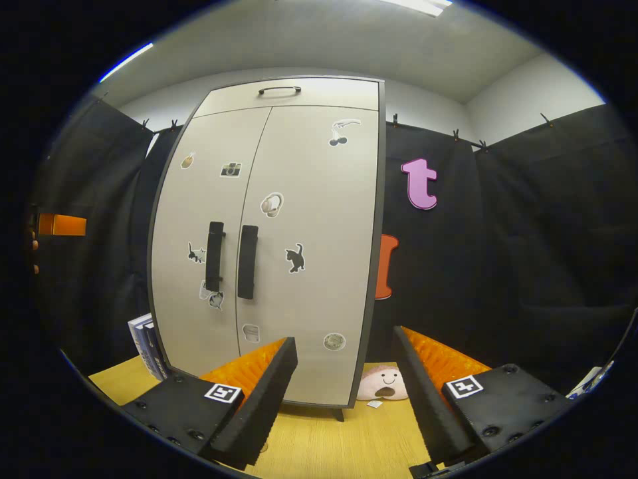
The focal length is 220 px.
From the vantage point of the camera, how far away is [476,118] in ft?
4.55

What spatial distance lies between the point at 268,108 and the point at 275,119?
0.201 ft

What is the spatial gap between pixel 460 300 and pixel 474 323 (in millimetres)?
202

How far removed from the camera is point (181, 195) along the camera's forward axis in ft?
1.40

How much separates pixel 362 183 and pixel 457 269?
0.79 meters

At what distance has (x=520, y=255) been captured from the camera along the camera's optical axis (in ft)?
2.12

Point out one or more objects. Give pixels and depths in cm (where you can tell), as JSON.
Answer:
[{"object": "table", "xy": [337, 439]}, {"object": "small pink plush toy", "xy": [383, 384], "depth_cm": 52.5}]

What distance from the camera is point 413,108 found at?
4.949 ft

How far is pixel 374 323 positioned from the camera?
88.1 cm

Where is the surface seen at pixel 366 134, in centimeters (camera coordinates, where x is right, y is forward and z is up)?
(10.5, 43.2, 27.9)

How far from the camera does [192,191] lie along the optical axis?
0.42 metres

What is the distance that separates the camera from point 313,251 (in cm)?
40.0

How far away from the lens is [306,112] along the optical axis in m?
0.44

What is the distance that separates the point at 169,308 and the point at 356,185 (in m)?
0.55

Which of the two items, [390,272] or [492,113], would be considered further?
[492,113]

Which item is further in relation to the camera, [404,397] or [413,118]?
[413,118]

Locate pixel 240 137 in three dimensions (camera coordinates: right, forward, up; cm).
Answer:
(-19.6, 43.5, 27.9)

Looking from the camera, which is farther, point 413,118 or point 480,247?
point 413,118
